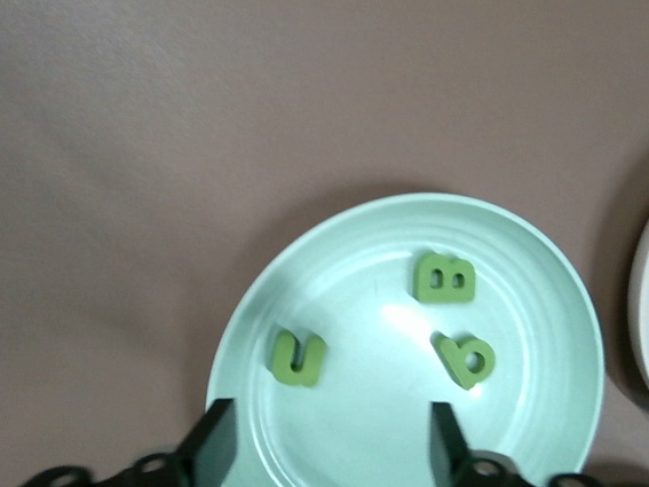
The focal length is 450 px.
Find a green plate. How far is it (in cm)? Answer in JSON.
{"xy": [332, 458], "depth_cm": 22.3}
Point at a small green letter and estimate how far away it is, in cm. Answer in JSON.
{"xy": [442, 279], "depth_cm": 22.1}
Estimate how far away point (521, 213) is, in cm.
24.0
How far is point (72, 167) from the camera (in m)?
0.187
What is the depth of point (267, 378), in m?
0.209
